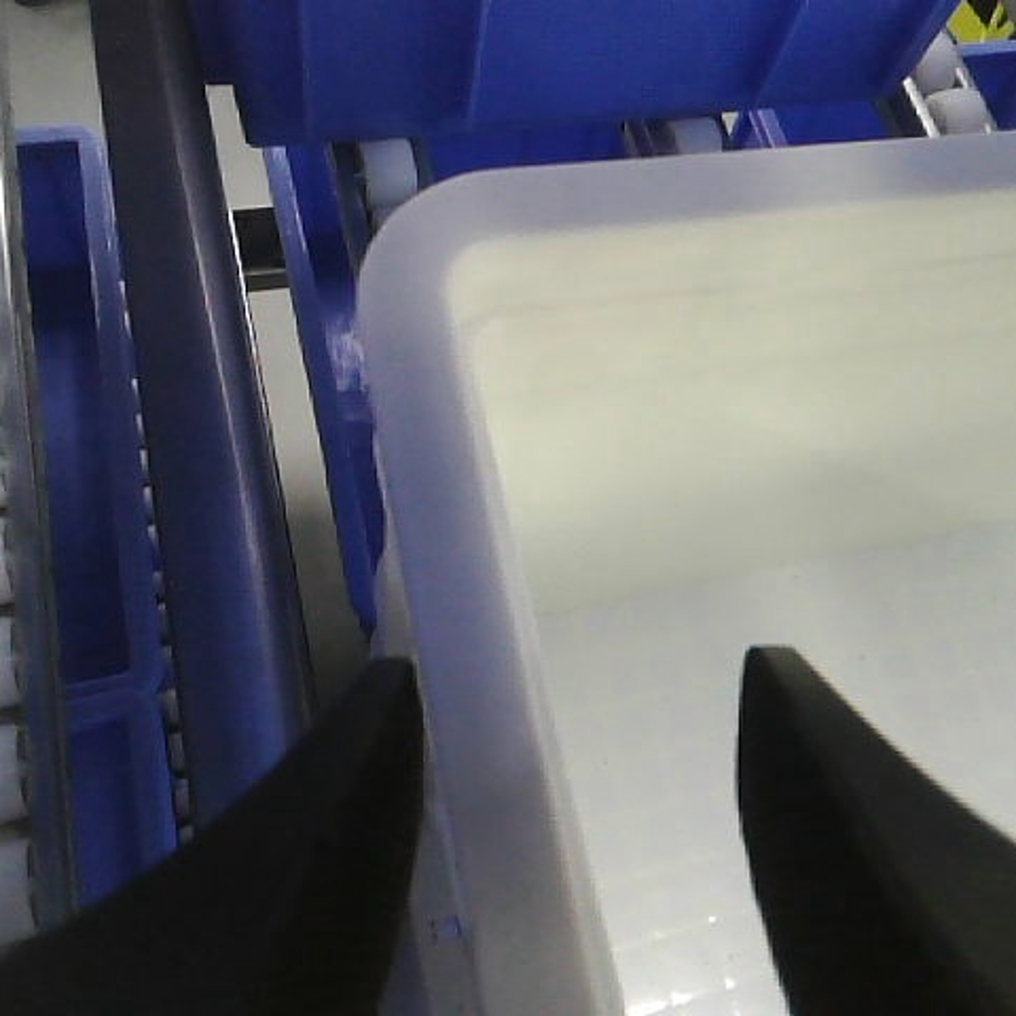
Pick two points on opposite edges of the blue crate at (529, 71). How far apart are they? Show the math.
Physical span ≈ 30.8 cm
Opposite edges: (206, 71), (904, 71)
Span in pixels = 904 - 206 = 698 px
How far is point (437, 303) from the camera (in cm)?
17.5
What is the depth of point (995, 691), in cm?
39.1
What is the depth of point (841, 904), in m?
0.087
